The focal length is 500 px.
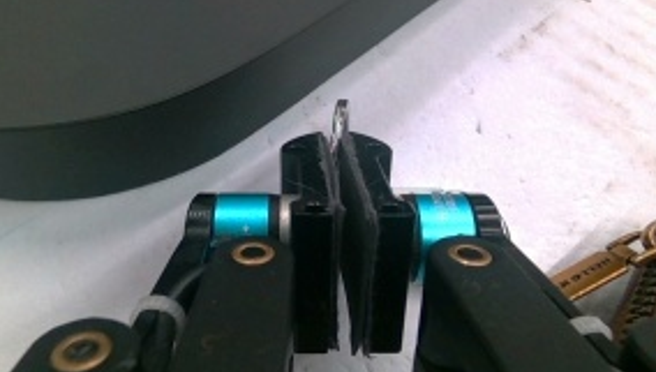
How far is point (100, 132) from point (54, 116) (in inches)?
1.51

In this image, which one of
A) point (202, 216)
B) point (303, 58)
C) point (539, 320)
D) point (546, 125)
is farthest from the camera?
point (546, 125)

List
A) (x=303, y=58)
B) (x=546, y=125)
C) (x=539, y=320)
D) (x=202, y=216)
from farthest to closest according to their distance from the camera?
(x=546, y=125) → (x=303, y=58) → (x=202, y=216) → (x=539, y=320)

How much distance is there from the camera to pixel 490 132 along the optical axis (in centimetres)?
14.4

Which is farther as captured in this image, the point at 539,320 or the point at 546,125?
the point at 546,125

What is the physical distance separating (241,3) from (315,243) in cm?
10.1

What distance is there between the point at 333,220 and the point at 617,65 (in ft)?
0.428

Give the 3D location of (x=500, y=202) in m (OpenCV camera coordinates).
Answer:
(0.044, 0.004, 0.133)

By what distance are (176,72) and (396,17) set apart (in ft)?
0.216

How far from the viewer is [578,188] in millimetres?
139

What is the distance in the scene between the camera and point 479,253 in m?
0.075

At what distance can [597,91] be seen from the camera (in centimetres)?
15.8

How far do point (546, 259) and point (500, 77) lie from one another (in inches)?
2.27

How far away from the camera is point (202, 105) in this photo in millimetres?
104

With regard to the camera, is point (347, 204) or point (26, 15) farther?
point (26, 15)

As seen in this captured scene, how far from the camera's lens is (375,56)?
0.151m

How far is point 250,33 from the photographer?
0.148m

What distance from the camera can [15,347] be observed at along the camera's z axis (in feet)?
0.321

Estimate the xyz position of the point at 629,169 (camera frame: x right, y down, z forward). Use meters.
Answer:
(0.083, -0.005, 0.145)

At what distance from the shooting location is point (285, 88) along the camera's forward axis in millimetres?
125

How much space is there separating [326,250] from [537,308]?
0.032 m

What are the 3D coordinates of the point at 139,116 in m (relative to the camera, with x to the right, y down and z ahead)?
(-0.037, -0.014, 0.096)

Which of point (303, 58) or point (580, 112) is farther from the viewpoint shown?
point (580, 112)
